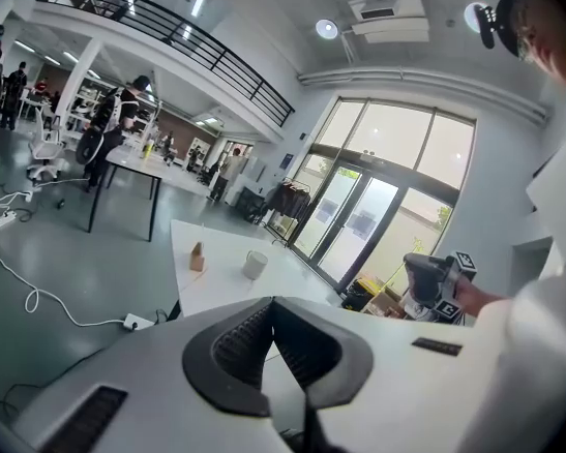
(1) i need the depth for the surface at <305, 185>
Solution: 3.64 m
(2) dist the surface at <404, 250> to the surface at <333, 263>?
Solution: 1.41 m
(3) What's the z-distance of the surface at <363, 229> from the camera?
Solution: 3.02 m
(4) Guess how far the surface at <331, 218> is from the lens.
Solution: 3.47 m
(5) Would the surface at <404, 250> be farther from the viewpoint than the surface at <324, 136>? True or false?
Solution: False
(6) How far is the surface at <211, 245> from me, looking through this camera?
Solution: 0.69 m
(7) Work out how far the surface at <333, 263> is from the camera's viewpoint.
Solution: 3.25 m
